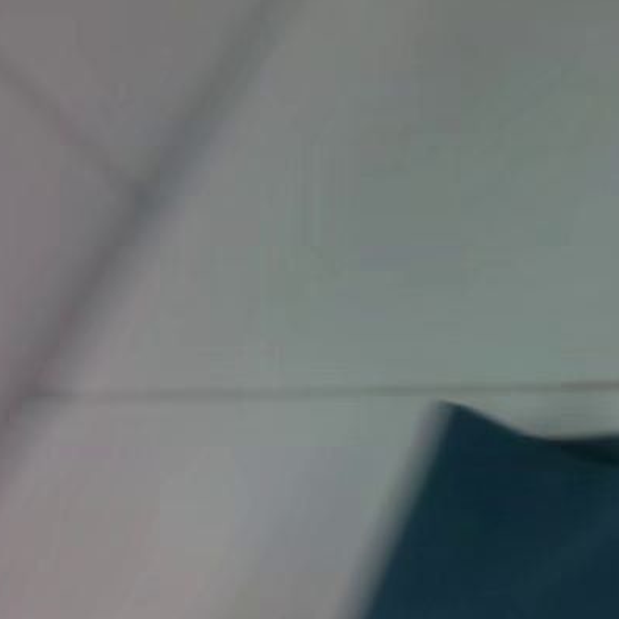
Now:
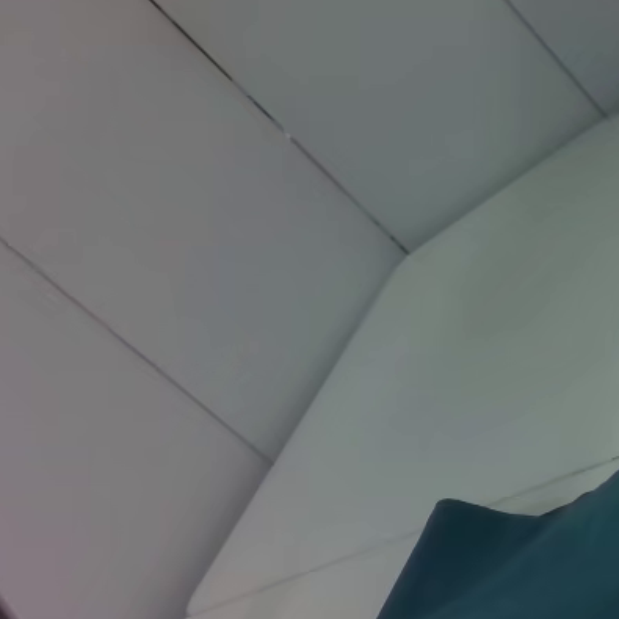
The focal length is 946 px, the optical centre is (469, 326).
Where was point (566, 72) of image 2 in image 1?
out of view
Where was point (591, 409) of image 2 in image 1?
[610, 289]
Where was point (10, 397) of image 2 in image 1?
out of view
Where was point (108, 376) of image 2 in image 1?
out of view
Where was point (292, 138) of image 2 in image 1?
out of view
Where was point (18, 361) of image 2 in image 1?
out of view
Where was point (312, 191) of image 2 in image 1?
out of view
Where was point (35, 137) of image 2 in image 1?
out of view
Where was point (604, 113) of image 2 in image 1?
out of view
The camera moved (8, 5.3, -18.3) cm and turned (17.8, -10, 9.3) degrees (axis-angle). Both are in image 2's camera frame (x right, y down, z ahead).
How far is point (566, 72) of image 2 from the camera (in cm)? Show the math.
Match in image 1: out of view, so can't triangulate
Estimated depth: about 105.6 cm
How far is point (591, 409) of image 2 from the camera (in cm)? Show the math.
Match in image 1: (610, 289)
Lens distortion: small
With the camera's turn undone = (610, 289) rotated by (-17.8, 10, -9.3) degrees = (810, 555)
Parallax in x = 810 - 591 = 219 px
Pixels from centre = 810 - 469 = 341 px
Depth = (focal length * move right - pixels from centre * move ahead) / parallax = (946 * 8 - 341 * (-18.3)) / 219 = (7568 - (-6240.3)) / 219 = 13808.3 / 219 = 63.1 cm
